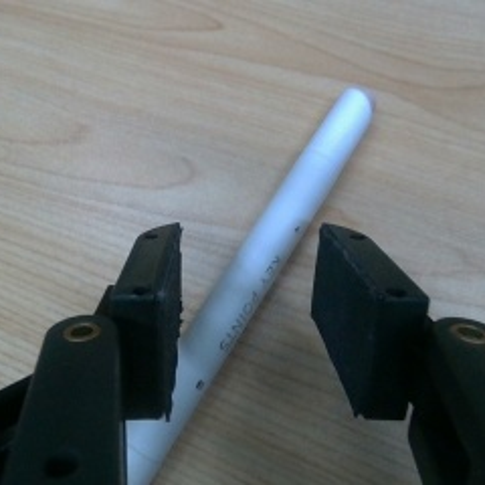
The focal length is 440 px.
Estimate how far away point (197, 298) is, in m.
0.123
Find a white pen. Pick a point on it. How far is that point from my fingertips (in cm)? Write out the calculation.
Where the fingertips would meet: at (240, 267), depth ≈ 11.2 cm
White pen: at (314, 168), depth ≈ 12.8 cm
Forward = object depth - fingertip depth = 12.8 - 11.2 = 1.6 cm
Right of the fingertips ≈ 2.3 cm
Down from the fingertips ≈ -2.8 cm
Distance = √(forward² + right² + down²) = √(1.6² + 2.3² + (-2.8)²) = 4.0 cm
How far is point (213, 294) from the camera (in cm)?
11.7
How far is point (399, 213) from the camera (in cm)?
12.8
